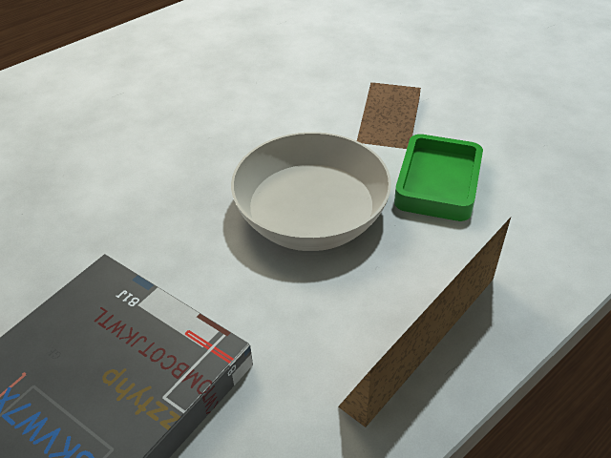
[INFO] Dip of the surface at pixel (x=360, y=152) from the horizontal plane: 73 degrees
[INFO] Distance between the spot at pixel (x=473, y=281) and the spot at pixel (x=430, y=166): 0.15 m
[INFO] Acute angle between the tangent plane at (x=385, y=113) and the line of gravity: 80 degrees
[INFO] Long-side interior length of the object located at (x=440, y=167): 0.07 m
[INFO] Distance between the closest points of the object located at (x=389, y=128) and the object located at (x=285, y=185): 0.04 m
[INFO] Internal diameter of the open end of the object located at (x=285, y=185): 0.12 m
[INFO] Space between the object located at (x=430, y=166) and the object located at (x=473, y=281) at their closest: 0.05 m
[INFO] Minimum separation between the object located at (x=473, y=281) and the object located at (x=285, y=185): 0.07 m
